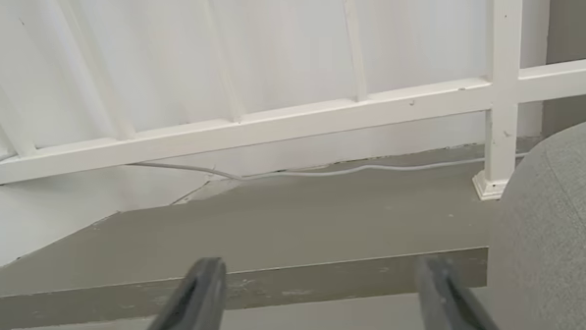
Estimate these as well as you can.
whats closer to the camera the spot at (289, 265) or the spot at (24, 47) the spot at (289, 265)
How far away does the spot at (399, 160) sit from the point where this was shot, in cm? 93.9 cm
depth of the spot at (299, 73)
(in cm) 97.7 cm
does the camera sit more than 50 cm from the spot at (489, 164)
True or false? true
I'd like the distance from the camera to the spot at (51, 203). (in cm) 93.0 cm
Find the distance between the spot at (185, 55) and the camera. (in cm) 97.0 cm
